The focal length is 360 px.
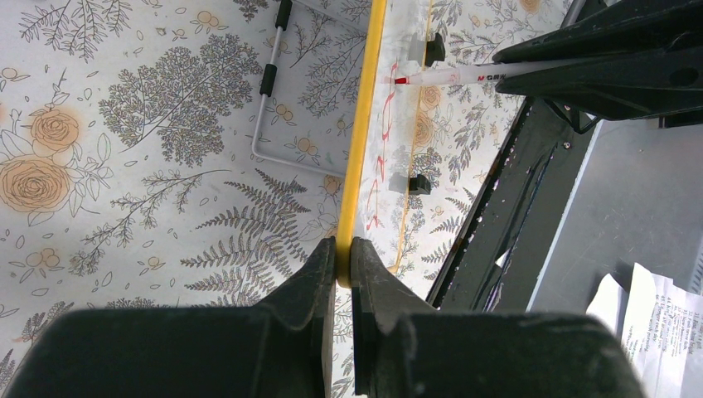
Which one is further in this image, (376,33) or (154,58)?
(154,58)

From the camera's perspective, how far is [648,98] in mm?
176

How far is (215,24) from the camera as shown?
29.7 centimetres

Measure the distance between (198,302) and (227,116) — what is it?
0.154m

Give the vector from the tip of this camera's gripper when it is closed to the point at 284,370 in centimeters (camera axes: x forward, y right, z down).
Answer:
(-10.3, -0.7, 0.3)

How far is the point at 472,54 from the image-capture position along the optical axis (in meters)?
0.416

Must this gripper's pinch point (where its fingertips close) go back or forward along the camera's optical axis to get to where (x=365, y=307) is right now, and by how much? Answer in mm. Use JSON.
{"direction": "back", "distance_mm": 72}

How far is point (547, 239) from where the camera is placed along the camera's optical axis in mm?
456

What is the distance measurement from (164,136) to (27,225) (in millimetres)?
107

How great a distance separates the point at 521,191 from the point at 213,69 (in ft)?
1.212

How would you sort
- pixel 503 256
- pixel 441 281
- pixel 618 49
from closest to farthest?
pixel 618 49 → pixel 441 281 → pixel 503 256

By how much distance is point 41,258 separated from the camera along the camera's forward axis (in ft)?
0.802

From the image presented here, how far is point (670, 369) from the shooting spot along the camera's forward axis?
1.821 feet

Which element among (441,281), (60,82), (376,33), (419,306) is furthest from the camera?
(441,281)

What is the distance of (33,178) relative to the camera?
24.4 cm

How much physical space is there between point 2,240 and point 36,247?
0.018 m

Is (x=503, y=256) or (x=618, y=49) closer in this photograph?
(x=618, y=49)

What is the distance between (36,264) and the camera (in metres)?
0.243

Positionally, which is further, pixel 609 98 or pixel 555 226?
pixel 555 226

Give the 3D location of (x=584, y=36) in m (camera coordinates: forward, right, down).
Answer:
(0.166, 0.109, -0.078)

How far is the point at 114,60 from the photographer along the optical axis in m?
0.266

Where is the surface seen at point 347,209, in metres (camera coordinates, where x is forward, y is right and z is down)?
(0.136, -0.002, 0.003)

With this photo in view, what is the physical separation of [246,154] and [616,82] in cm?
25.6

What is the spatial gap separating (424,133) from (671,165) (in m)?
0.503

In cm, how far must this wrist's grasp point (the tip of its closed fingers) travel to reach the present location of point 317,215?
18.3

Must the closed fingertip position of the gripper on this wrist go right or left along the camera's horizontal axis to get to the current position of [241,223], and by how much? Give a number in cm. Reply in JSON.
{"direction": "left", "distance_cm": 9.2}

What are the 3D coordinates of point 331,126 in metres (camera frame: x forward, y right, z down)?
(0.337, -0.021, -0.072)
